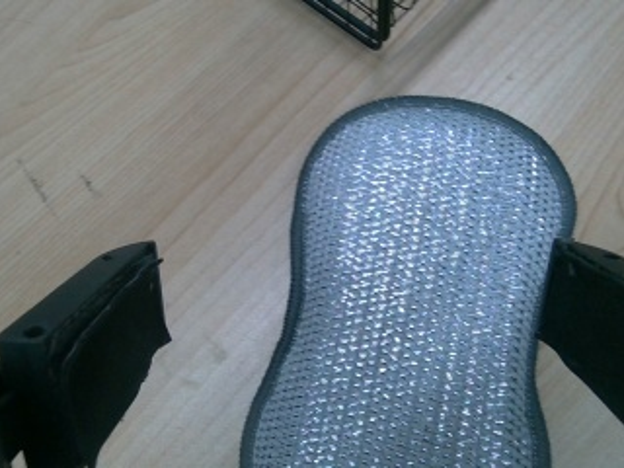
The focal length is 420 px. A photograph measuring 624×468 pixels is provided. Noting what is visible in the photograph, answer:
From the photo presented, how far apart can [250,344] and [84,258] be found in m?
0.09

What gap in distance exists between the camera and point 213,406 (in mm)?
161

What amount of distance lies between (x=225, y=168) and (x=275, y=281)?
0.181ft

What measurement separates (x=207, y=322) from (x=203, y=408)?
0.03 metres

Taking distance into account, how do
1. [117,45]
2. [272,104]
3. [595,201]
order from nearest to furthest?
[595,201]
[272,104]
[117,45]

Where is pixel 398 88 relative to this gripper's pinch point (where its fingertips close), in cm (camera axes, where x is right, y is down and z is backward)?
(2.9, -6.9, -6.5)

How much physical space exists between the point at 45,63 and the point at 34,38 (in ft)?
0.06

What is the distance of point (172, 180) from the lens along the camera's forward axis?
18.8 centimetres

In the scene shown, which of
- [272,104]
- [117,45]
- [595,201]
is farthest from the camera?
[117,45]

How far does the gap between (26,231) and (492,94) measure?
215 millimetres

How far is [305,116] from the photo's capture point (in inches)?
7.23

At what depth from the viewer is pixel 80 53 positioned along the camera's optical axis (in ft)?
0.70

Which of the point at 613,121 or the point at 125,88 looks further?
the point at 125,88

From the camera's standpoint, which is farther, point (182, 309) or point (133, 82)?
point (133, 82)

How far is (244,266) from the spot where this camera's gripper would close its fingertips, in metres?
0.07

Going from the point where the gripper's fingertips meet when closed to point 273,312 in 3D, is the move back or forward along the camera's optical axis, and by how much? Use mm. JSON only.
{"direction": "forward", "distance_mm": 52}

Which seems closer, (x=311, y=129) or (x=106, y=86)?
(x=311, y=129)

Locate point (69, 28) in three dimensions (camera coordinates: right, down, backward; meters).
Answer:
(-0.127, -0.108, -0.218)

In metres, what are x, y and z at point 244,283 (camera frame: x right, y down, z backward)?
(-0.027, 0.020, -0.171)

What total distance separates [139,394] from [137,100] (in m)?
0.13

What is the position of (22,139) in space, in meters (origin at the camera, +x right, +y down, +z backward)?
(-0.144, -0.047, -0.207)

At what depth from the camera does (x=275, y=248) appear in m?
0.17

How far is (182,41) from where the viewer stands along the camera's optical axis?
0.20 m

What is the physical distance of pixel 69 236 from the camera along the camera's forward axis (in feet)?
0.62

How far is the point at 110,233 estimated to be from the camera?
0.19 metres

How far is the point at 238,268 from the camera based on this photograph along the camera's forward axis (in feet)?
0.57

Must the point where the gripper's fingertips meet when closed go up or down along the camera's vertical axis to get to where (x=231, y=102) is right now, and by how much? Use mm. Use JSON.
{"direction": "up", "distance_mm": 67}
